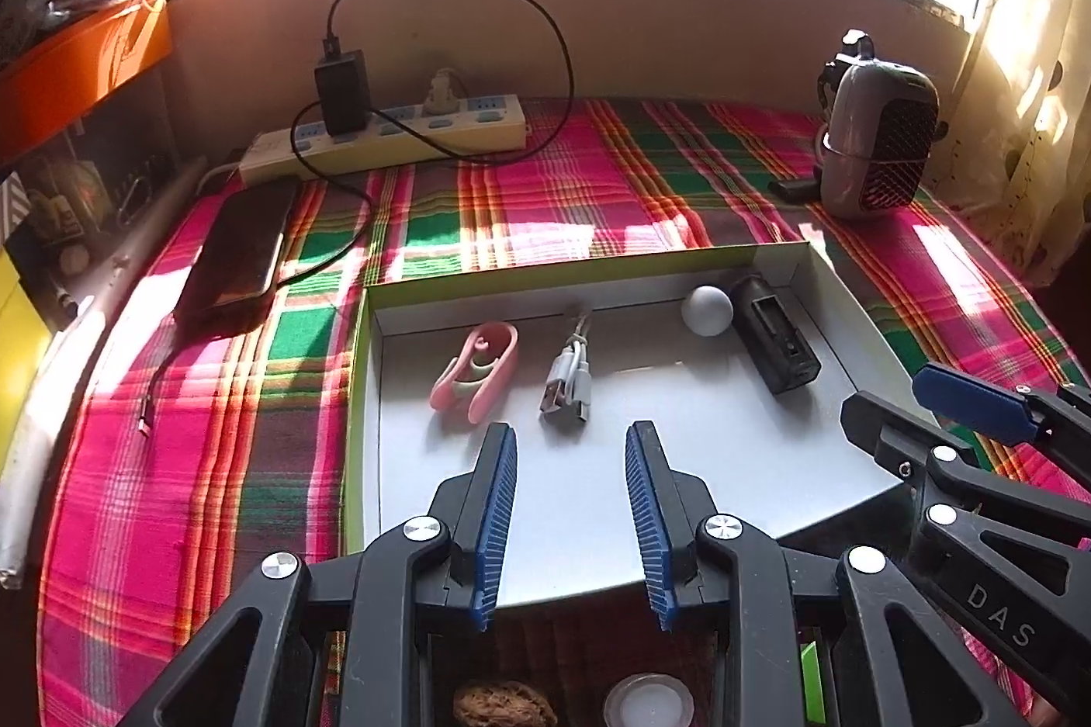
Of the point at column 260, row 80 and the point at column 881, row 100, the point at column 881, row 100 is higher.
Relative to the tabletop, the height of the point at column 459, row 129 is 2.4 cm.
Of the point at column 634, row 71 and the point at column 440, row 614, the point at column 440, row 614 is higher.
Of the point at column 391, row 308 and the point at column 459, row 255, the point at column 391, row 308 is higher.
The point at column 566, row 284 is 2.4 cm above the tabletop.
